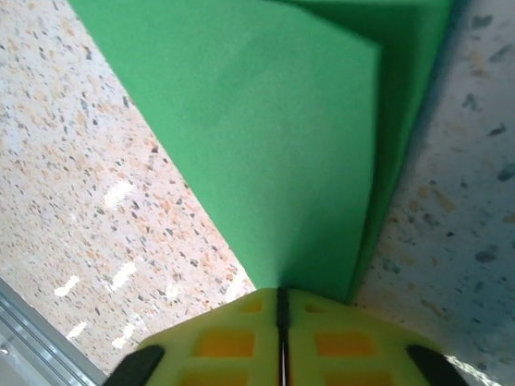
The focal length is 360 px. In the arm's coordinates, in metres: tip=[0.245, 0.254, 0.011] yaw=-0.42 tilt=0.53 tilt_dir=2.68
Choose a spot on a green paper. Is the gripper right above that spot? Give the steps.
Green paper: at (268, 62)
Going straight down, the gripper lands at: (291, 297)
Offset right in the picture ≈ -0.003 m
Offset up in the picture ≈ 0.061 m
Picture right, in the arm's axes = (cos(yaw), sin(yaw)) = (cos(-0.42), sin(-0.42)) = (0.913, -0.408)
Picture up, in the arm's axes = (-sin(yaw), cos(yaw)) = (0.408, 0.913)
Move = offset right · picture right + offset up · picture up = -0.003 · (0.913, -0.408) + 0.061 · (0.408, 0.913) = (0.022, 0.057) m
New position = tip + move = (0.245, 0.254) + (0.022, 0.057) = (0.267, 0.311) m
Length of the move = √(0.022² + 0.057²) = 0.061 m
Lined up (within 0.02 m)? 0.061 ≥ 0.02, so no
